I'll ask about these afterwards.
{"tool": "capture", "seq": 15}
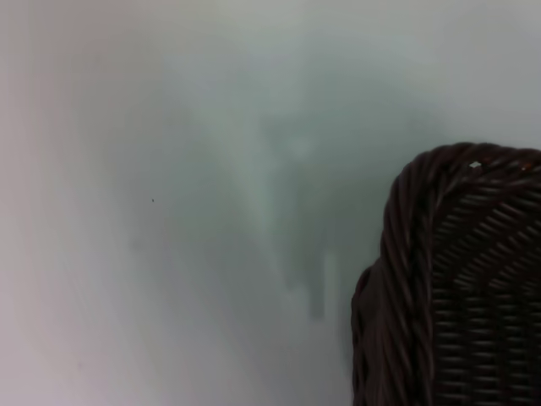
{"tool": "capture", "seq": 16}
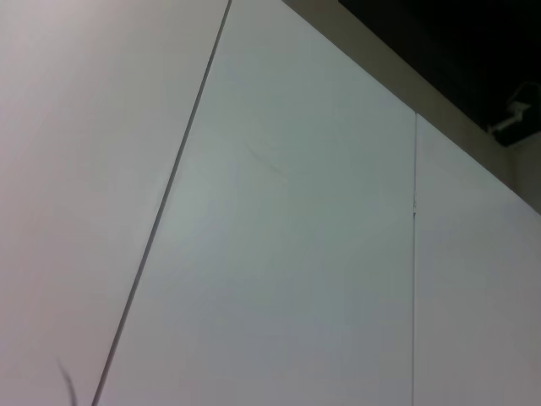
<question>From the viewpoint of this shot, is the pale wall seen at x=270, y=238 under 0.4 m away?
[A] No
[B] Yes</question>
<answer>A</answer>
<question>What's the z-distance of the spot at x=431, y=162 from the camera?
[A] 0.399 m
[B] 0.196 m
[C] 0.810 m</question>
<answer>C</answer>
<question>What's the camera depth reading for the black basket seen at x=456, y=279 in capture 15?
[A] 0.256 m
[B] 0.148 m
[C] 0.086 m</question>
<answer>A</answer>
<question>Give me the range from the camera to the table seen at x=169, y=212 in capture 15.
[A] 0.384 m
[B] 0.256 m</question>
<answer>B</answer>
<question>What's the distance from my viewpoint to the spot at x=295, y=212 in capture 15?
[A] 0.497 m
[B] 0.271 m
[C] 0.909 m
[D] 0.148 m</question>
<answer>B</answer>
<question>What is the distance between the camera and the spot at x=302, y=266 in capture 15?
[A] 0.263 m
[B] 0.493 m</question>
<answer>A</answer>
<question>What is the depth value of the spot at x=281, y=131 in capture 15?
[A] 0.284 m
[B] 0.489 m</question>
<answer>A</answer>
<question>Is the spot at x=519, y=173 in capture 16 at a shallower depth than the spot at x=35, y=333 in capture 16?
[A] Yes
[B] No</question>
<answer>B</answer>
